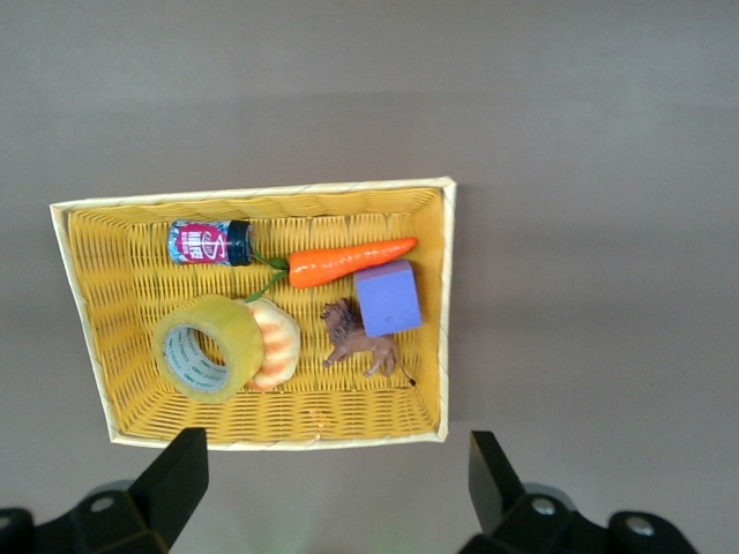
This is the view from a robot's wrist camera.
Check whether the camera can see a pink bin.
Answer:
Nope.
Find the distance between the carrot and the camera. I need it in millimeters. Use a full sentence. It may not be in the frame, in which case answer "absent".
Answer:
From the look of it, the carrot is 474 mm from the camera.
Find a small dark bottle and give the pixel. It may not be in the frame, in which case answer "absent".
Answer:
(210, 242)
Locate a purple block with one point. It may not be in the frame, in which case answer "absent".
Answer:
(388, 297)
